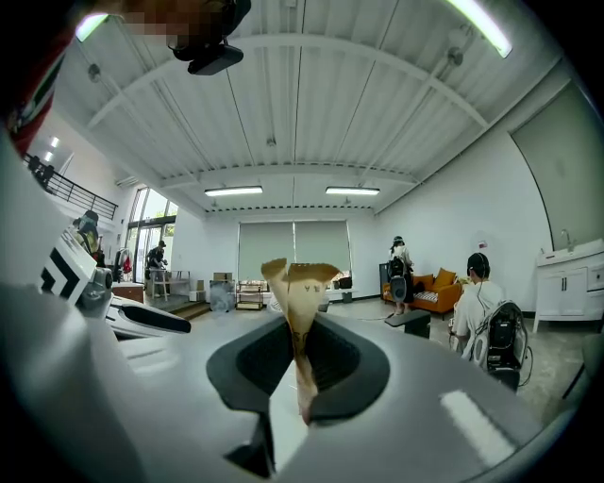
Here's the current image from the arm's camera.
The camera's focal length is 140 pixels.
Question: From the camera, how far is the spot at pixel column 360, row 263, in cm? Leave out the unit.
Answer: 414

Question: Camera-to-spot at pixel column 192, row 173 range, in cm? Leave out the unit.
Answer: 216

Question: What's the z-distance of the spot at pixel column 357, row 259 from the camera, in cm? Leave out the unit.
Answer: 416

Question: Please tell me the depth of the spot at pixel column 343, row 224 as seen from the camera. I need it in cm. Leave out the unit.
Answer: 445

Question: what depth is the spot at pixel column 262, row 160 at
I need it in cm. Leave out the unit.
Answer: 219

